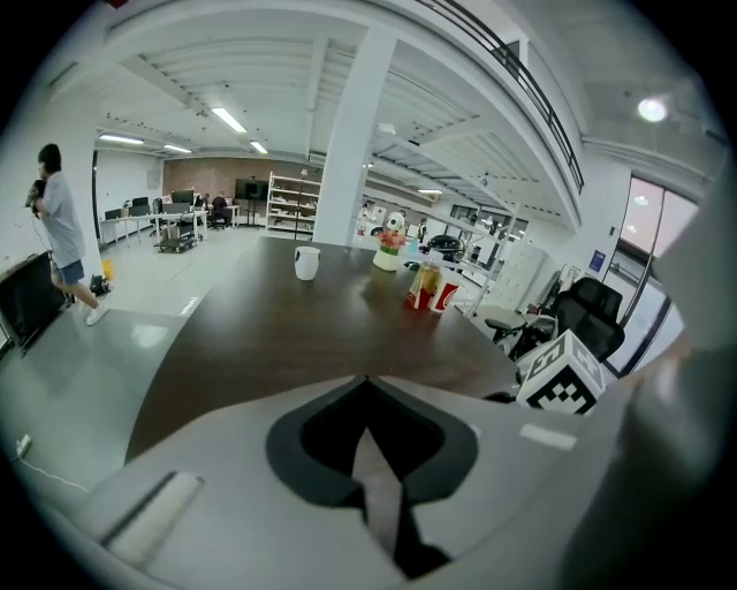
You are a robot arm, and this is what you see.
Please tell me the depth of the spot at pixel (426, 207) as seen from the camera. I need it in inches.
49.6 inches.
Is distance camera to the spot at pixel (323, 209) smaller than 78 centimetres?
No.
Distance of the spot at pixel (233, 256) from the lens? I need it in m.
2.626 metres.
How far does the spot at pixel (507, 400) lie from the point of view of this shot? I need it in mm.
173 millimetres.
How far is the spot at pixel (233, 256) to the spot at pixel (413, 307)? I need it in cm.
334.8 centimetres.
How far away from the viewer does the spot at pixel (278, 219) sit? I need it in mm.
4767 millimetres.
